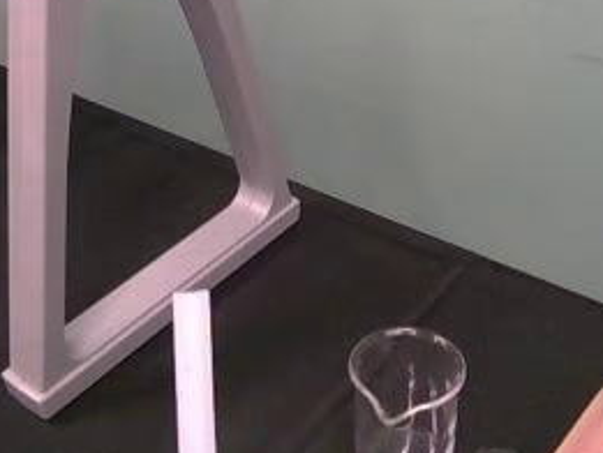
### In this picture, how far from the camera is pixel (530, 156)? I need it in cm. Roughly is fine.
It's 71 cm away.

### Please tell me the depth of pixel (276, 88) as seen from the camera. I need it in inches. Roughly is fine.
I'd estimate 33 in.

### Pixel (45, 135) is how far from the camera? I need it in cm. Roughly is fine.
Estimated at 31 cm.

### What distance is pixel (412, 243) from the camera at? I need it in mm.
I'd estimate 441 mm.

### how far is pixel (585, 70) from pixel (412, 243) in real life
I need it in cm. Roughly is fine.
My estimate is 27 cm.

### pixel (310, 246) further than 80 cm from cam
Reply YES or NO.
NO.

